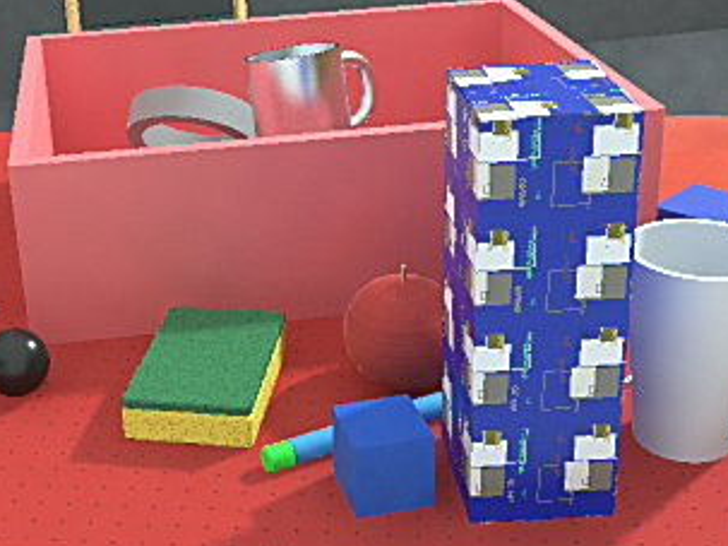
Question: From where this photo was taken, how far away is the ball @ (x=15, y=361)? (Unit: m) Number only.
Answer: 0.693

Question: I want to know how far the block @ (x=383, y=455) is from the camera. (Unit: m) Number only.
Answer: 0.607

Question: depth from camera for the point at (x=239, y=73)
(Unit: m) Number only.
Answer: 1.022

